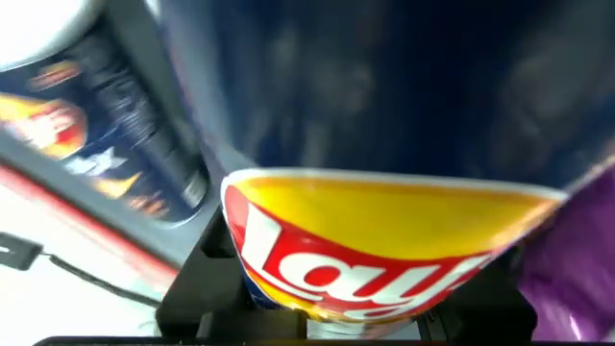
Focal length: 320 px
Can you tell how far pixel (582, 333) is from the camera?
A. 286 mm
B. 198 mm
B
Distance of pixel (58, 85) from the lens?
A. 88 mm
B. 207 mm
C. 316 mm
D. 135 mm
D
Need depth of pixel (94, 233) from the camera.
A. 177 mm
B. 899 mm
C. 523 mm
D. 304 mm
D
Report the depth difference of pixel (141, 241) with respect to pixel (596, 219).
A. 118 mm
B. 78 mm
A
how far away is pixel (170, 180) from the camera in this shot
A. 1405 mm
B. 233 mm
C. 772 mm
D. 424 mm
B
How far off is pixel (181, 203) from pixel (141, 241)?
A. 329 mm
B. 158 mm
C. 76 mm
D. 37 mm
C
